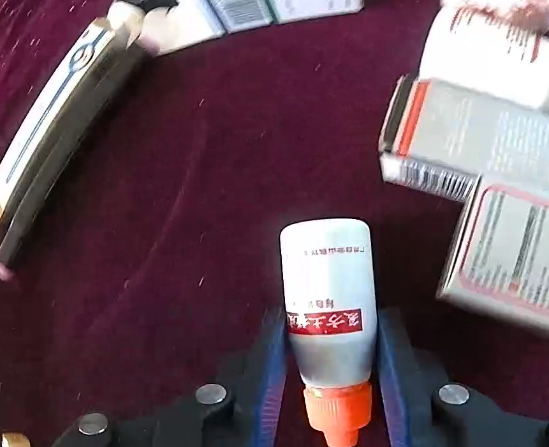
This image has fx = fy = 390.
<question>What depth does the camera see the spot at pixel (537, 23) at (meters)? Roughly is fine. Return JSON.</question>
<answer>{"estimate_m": 0.10}</answer>
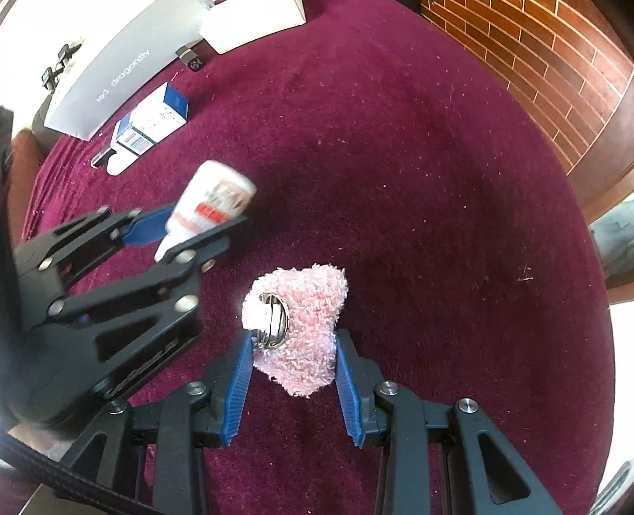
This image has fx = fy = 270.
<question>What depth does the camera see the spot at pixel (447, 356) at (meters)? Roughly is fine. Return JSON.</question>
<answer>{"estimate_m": 0.11}</answer>
